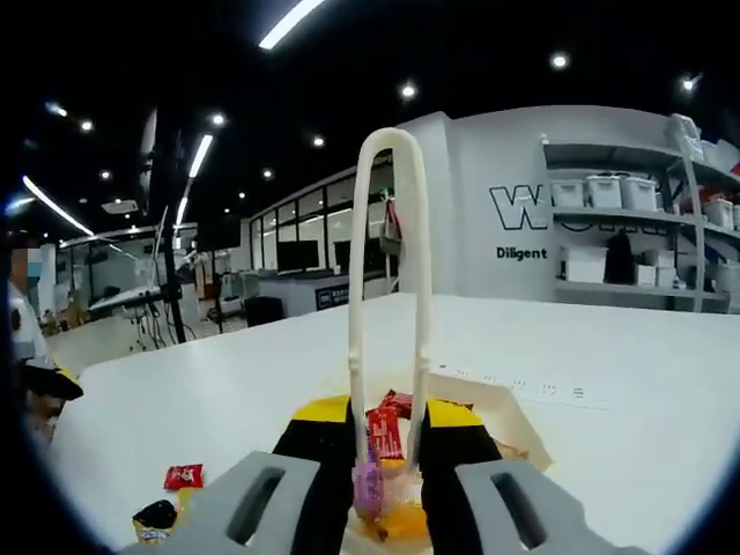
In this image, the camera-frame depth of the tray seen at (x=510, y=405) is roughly 0.19 m.
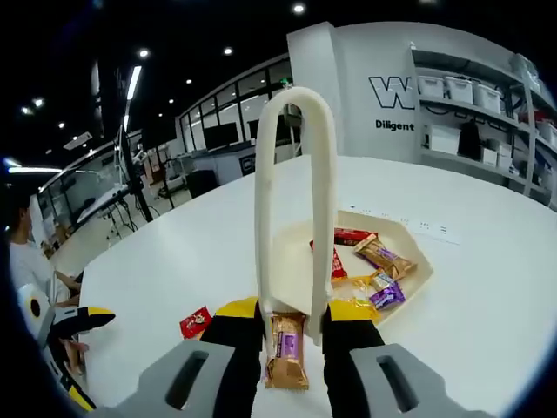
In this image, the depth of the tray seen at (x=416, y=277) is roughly 0.18 m.
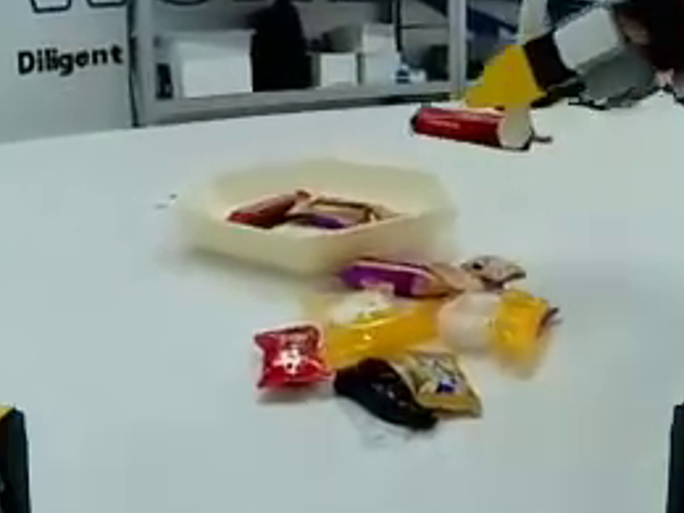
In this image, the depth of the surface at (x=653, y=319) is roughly 0.27 m.
